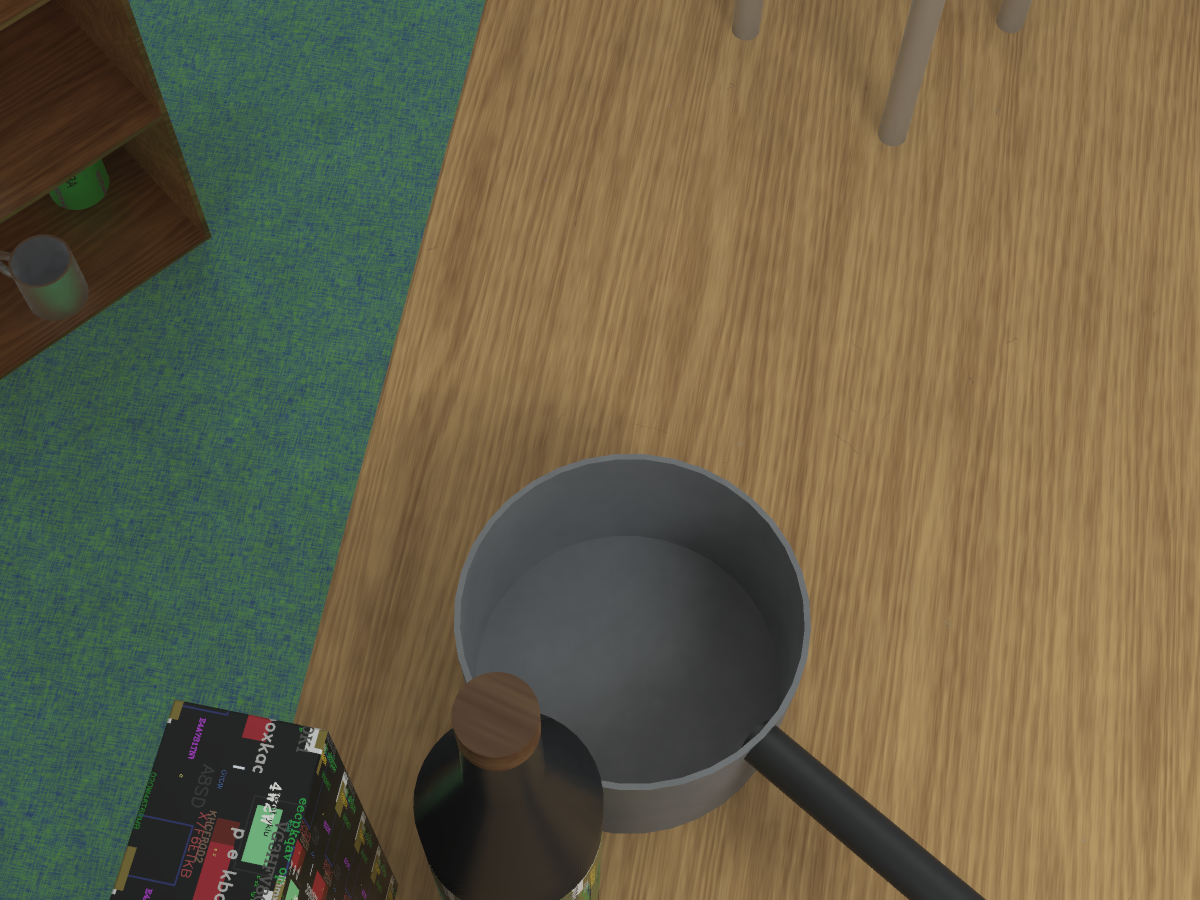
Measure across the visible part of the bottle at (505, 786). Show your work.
Actual size ≈ 7.3 cm
Edges: (415, 786), (601, 786)
Size in the image = 601 - 415 = 186 px
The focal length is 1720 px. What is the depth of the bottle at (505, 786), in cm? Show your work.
Depth = focal length × actual size / size in the image = 1720 × 7.3 / 186 = 67.5 cm
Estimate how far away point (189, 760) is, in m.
0.609
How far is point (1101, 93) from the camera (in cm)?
107.2
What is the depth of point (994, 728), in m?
0.892
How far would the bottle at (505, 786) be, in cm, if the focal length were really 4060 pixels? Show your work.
Depth = focal length × actual size / size in the image = 4060 × 7.3 / 186 = 159.3 cm
